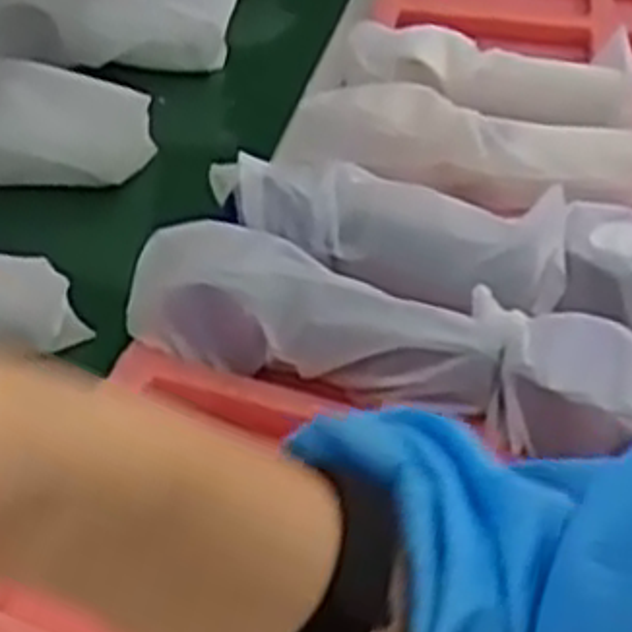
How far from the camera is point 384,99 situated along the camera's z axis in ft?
2.310

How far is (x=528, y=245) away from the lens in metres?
0.592

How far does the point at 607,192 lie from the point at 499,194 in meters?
0.058

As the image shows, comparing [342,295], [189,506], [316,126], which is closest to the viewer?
[189,506]

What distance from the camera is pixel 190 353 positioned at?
22.64 inches

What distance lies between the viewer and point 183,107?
0.867 m

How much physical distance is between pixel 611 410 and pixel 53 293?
26.2cm

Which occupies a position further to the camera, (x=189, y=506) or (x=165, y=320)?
(x=165, y=320)

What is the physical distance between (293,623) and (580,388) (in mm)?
220

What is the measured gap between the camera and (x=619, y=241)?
597mm

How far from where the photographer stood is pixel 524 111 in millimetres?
758

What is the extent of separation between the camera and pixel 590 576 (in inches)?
13.10

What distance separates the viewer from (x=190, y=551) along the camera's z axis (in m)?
0.312

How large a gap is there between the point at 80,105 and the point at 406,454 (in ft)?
1.343

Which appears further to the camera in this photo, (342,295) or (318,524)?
(342,295)

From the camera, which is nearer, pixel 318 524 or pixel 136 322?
pixel 318 524

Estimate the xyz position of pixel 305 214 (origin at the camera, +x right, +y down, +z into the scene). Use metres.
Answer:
(-0.005, -0.049, 0.603)

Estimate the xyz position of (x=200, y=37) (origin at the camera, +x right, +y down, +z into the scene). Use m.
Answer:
(-0.078, -0.189, 0.835)

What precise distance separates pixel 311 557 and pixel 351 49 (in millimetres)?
497

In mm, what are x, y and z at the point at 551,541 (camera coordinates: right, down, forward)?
(66, 64, 359)

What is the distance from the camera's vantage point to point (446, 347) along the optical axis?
540 millimetres

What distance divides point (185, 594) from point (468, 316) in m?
0.257

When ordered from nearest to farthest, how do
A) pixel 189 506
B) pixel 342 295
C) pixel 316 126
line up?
pixel 189 506, pixel 342 295, pixel 316 126
